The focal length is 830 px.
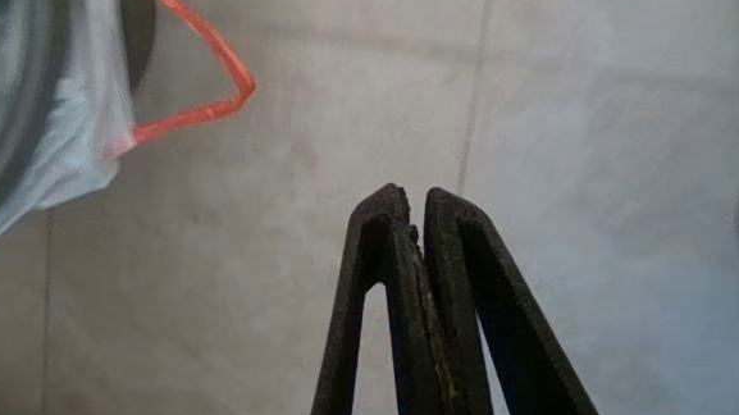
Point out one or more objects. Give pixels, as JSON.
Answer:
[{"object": "drawstring", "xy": [232, 64]}]

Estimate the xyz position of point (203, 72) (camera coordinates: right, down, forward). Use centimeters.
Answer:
(-12.2, -9.7, 60.4)

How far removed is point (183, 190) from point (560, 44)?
29.6 cm

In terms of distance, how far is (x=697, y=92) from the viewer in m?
0.61

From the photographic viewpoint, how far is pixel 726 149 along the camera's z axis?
2.034ft

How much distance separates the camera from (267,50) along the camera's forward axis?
1.977 feet

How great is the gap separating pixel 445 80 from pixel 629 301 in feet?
0.73

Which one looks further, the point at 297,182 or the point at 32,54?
the point at 297,182

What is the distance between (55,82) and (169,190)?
28.4cm

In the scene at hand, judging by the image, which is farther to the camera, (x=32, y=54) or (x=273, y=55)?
(x=273, y=55)

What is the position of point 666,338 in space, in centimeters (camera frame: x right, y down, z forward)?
(23.2, 10.3, 64.6)

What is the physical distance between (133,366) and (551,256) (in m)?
0.34

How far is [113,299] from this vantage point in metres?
0.64

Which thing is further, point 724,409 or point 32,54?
point 724,409

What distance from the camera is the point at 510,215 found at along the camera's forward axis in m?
0.63

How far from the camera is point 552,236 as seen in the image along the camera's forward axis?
2.067ft

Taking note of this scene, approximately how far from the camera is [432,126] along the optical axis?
61.4 centimetres

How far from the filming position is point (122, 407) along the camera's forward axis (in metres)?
0.65
